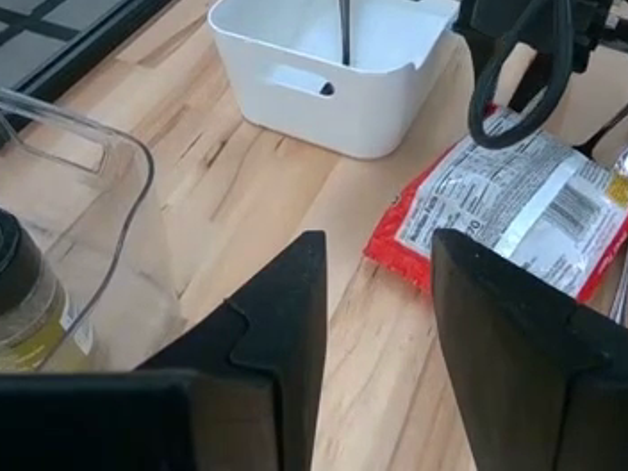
Panning which way, right or left, would bring the packet located at (x=546, y=206) through the centre of the view before it exits?
Right.
Which direction, left or right, do you sweep the packet located at (x=546, y=206) to get it farther from the gripper, as the camera sees it?
Right.
